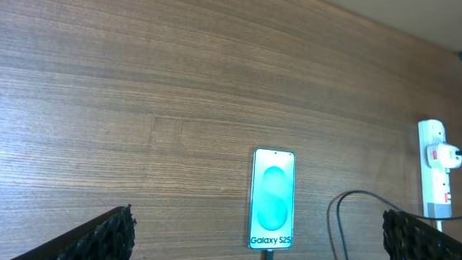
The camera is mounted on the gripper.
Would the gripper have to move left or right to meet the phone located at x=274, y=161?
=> Right
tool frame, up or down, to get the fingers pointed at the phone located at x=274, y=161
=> Down
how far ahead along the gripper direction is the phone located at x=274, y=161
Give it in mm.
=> Approx. 284 millimetres
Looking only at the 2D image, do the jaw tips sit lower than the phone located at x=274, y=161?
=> Yes
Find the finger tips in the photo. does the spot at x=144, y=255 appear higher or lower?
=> Lower
